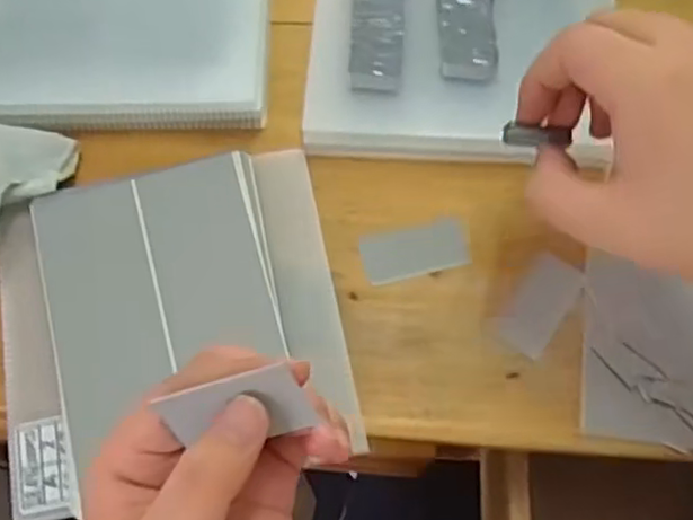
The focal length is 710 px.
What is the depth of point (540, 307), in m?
0.34
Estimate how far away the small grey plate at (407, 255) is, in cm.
35.2
